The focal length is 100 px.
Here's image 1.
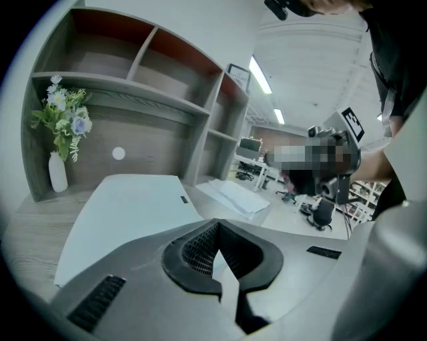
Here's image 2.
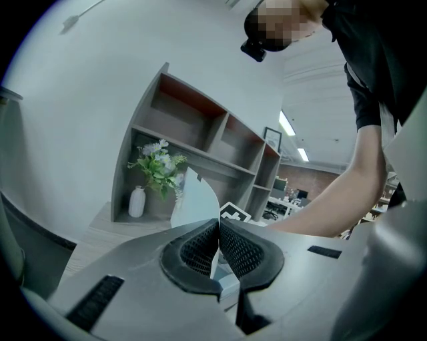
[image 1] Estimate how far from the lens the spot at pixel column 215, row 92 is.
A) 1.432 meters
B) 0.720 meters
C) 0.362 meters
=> C
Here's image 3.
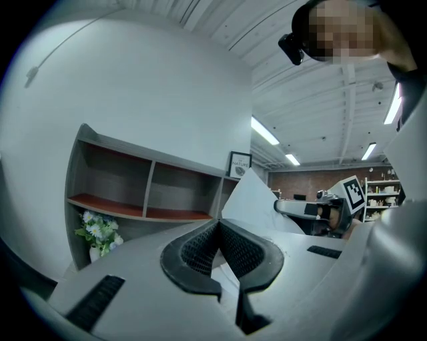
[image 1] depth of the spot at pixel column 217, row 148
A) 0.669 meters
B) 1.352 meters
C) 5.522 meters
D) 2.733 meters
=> A
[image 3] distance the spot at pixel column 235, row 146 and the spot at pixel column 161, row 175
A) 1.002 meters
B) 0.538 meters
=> B
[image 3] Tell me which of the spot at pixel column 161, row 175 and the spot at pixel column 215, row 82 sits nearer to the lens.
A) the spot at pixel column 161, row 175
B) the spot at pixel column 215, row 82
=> A
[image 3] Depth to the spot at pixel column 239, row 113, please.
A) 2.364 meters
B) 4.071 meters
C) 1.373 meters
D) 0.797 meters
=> D
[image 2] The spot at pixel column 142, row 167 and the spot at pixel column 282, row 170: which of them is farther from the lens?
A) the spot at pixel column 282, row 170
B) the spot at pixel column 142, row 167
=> A
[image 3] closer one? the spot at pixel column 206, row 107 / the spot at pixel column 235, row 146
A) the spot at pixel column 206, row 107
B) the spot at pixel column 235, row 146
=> A
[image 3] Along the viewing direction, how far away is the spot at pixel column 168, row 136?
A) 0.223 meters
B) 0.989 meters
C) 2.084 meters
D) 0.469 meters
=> D
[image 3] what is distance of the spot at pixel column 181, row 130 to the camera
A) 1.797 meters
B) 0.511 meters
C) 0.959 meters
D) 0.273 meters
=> B
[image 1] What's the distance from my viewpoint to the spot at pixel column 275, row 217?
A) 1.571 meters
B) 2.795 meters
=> A
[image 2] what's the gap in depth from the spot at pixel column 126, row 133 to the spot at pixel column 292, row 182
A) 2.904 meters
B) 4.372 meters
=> B
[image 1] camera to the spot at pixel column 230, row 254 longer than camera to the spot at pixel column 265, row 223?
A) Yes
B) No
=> B
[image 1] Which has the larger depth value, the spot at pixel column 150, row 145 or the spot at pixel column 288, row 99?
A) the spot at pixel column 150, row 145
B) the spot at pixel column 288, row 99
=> B
